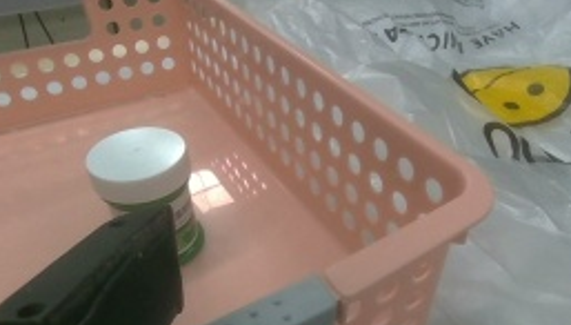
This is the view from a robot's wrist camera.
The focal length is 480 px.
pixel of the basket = (343,161)
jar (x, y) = (143,183)
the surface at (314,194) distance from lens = 24.6 cm
